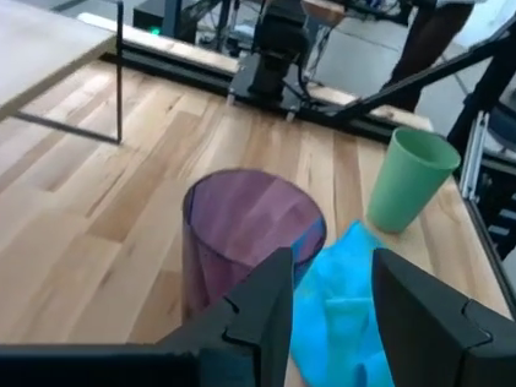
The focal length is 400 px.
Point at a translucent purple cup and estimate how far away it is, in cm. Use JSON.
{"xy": [253, 214], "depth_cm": 28.6}
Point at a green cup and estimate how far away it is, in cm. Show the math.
Position in the image: (421, 163)
Opposite edges: (383, 161), (430, 199)
Size in the image = sqrt((430 - 383)^2 + (199 - 161)^2) = 60 px
True size: about 7.4 cm
Distance from the camera = focal length * true size / size in the image = 400 * 7.4 / 60 = 49.3 cm
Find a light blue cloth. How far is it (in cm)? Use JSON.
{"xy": [337, 349], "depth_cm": 35.9}
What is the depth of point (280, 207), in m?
0.282
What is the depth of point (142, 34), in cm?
80.3
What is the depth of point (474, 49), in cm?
63.3
